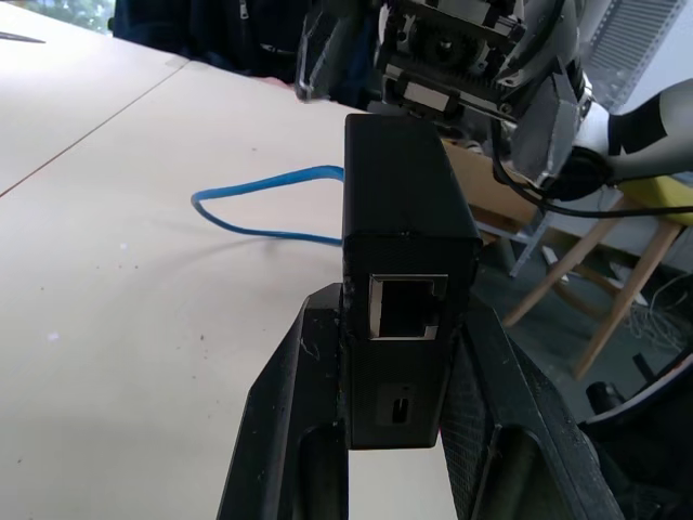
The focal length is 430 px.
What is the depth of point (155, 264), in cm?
30.1
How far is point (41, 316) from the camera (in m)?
0.24
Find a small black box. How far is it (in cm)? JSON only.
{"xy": [413, 243], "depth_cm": 6.6}
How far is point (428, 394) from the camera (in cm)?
8.0
